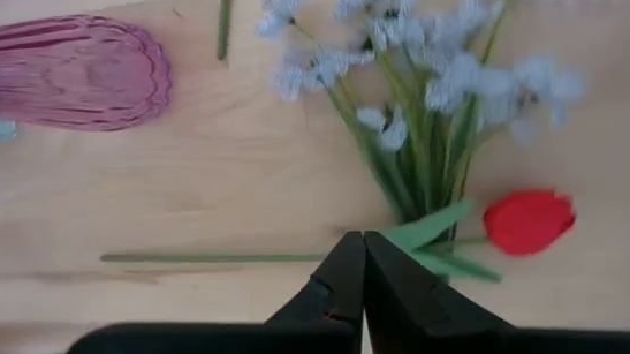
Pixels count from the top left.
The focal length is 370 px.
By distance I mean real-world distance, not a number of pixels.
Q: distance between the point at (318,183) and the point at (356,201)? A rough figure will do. 3 centimeters.
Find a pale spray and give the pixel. (422,50)
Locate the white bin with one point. Not in this picture.
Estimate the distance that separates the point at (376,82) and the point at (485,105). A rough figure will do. 7 centimeters.
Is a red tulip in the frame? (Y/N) Y.
